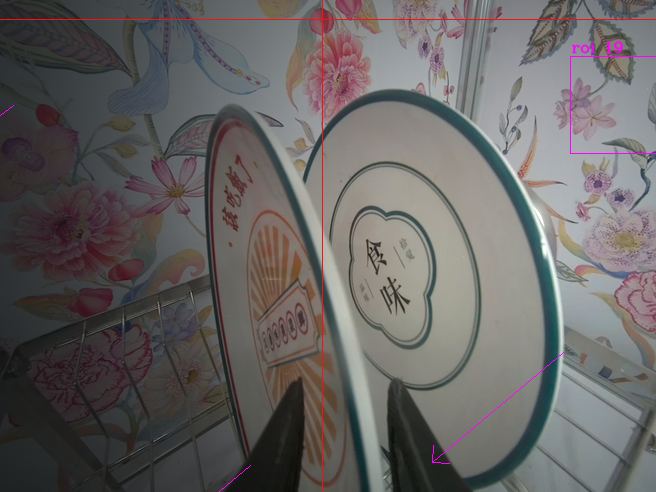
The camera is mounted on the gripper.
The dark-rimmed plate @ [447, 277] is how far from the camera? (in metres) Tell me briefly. Close to 0.136 metres.
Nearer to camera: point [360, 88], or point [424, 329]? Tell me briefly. The nearer one is point [424, 329].
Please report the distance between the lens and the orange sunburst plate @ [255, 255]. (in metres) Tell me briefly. Roughly 0.151 metres.
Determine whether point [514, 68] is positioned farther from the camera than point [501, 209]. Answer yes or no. yes
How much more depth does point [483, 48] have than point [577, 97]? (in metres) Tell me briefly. About 0.096 metres.
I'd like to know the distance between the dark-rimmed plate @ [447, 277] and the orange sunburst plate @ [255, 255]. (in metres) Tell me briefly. About 0.100 metres, straight-line.
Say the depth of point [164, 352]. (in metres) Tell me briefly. It's 0.459 metres away.
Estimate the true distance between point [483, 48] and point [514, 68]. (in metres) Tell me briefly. The distance is about 0.077 metres.
